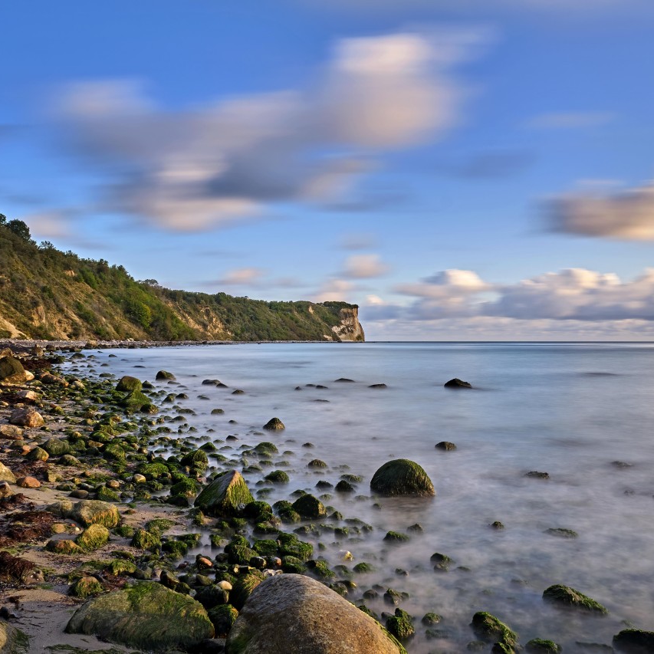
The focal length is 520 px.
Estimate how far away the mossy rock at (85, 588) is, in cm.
476.6
